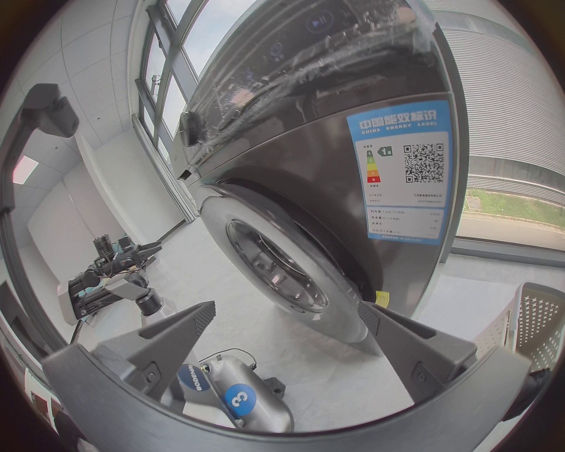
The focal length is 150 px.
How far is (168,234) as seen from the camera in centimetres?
307.0

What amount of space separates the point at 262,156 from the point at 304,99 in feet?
0.252

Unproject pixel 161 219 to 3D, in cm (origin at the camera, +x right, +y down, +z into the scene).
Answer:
(-272.7, -14.5, 288.7)

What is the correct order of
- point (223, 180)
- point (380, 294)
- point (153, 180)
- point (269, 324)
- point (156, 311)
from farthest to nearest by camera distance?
point (153, 180) > point (269, 324) > point (156, 311) > point (223, 180) > point (380, 294)

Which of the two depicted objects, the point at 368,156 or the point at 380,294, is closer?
the point at 368,156

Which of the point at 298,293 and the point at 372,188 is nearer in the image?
the point at 372,188

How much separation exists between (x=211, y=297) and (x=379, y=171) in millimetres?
1257

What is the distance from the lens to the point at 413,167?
7.8 cm

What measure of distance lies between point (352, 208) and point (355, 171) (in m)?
0.037

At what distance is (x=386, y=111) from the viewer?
6.8 centimetres

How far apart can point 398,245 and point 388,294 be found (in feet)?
0.308

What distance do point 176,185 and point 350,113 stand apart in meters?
3.770

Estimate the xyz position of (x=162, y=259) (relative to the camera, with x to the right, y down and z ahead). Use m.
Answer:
(-2.057, 0.581, 2.174)

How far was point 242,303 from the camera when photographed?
887mm

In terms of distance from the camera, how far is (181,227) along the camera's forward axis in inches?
129.06

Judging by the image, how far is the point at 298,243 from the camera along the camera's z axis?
0.144 m

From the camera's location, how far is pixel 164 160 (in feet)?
8.852

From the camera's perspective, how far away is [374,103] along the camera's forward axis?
69 millimetres

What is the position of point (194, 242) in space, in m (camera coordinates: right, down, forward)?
(-1.323, 0.254, 2.108)

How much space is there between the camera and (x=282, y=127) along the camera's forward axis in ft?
0.386

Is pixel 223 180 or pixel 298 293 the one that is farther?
pixel 298 293

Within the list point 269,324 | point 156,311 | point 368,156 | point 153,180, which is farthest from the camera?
point 153,180

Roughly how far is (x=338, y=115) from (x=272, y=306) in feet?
2.889
